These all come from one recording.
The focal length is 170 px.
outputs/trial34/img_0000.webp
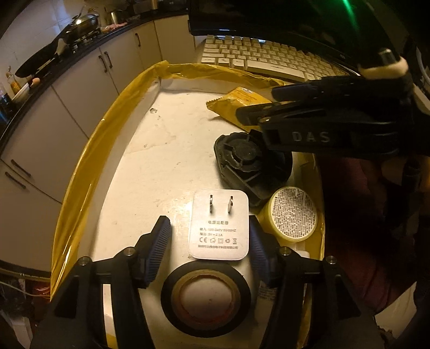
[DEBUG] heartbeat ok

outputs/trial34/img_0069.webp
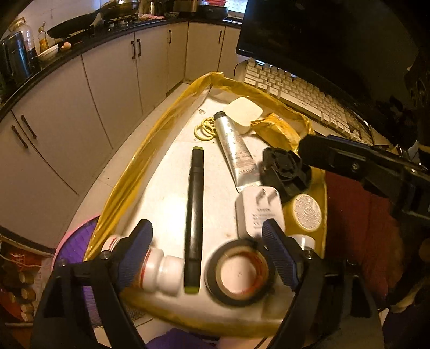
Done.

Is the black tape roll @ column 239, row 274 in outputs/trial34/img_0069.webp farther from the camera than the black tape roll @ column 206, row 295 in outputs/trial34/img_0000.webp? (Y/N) Y
